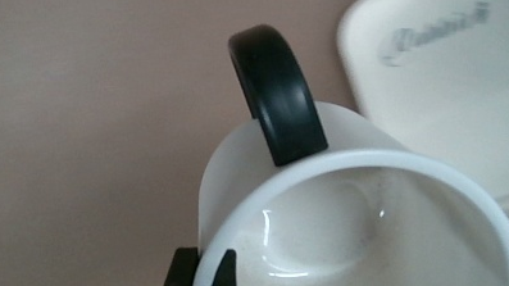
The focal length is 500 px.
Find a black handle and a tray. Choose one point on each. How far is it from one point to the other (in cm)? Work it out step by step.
Black handle: at (275, 87), depth ≈ 13.0 cm
Tray: at (468, 59), depth ≈ 39.5 cm
Offset across the image ≈ 17.9 cm
Depth offset = 39.5 - 13.0 = 26.5 cm
Distance = sqrt(offset across the image^2 + depth offset^2) = sqrt(17.9^2 + 26.5^2) = 32.0 cm
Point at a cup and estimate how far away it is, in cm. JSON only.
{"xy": [354, 228], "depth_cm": 20.9}
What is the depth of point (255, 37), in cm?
13.6
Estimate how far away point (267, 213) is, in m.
0.211
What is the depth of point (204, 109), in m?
0.415
